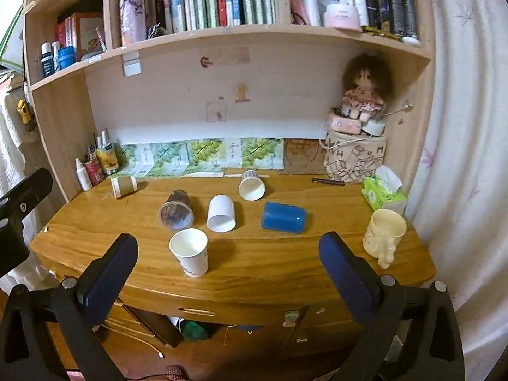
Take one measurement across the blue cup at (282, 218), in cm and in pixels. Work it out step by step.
Physical size ≈ 6.4 cm
Edges: (281, 231), (285, 204)
Size in pixels = √((285 - 281)² + (231 - 204)²) = 27 px
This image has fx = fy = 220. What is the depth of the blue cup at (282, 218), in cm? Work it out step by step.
Depth = focal length · physical size / size in pixels = 220 · 6.4 / 27 = 52.1 cm
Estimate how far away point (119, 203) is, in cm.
65.5
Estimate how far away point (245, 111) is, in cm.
73.9
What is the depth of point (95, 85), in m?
0.739
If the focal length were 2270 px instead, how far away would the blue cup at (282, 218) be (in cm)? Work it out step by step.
Depth = focal length · physical size / size in pixels = 2270 · 6.4 / 27 = 538.1 cm
